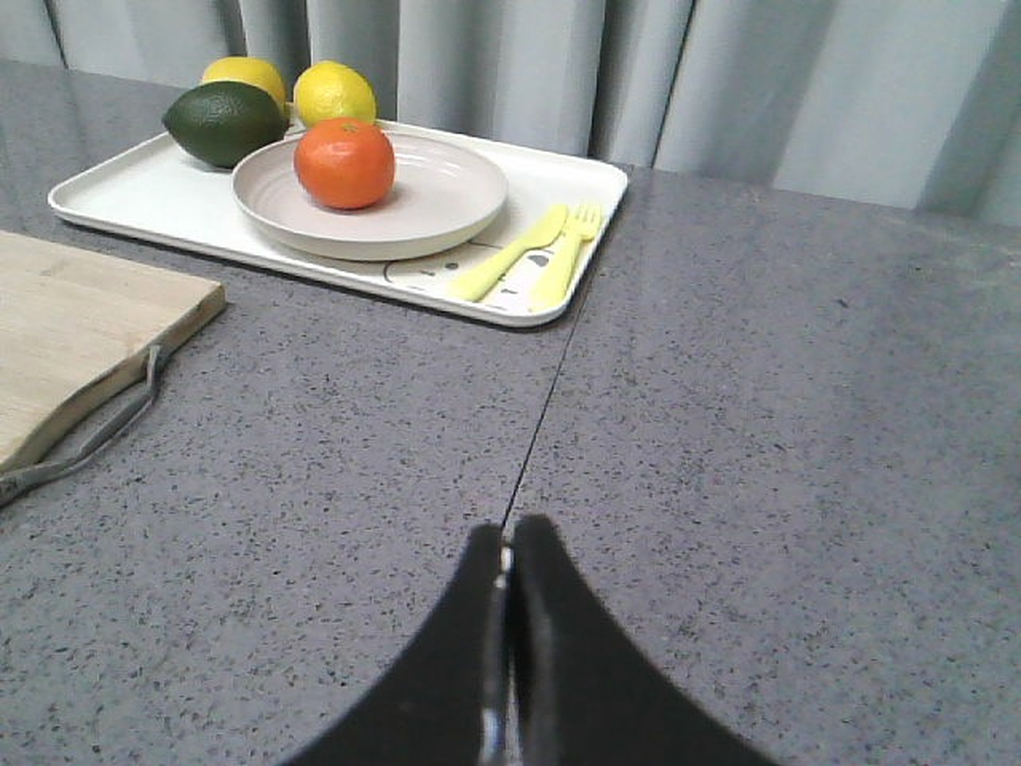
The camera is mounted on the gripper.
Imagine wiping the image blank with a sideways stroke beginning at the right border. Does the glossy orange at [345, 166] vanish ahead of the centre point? No.
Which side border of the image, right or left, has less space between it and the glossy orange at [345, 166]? Left.
